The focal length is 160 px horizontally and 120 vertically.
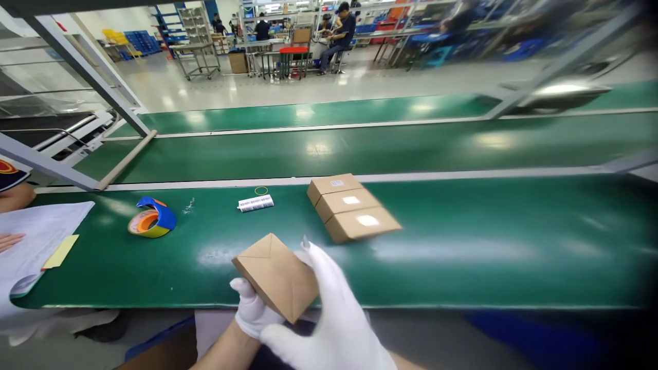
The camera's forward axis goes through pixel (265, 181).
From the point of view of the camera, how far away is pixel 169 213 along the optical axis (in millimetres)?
497

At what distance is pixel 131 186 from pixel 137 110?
1.06 m

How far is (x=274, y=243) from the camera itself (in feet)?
0.80

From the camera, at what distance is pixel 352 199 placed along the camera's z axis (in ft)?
1.26

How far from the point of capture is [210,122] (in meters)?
5.93

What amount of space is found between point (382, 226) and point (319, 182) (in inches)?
7.24

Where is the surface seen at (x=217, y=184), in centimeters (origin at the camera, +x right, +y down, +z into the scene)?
(-19.1, 1.4, 63.5)

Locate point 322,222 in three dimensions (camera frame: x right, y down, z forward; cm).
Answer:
(15.9, 15.0, 44.6)

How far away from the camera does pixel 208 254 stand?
0.41 metres

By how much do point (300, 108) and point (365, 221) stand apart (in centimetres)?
572.0

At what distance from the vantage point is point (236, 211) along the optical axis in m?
0.50

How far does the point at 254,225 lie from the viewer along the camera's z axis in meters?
0.46

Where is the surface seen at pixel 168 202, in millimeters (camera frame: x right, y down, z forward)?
(-332, 92, 543)

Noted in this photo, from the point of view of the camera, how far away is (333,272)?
178 mm

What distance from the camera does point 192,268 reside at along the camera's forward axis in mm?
379
